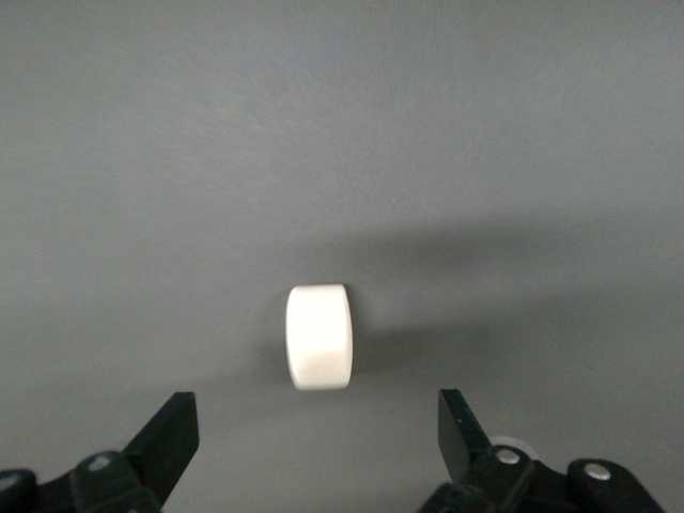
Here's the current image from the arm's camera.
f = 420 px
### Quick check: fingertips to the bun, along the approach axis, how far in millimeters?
67 mm

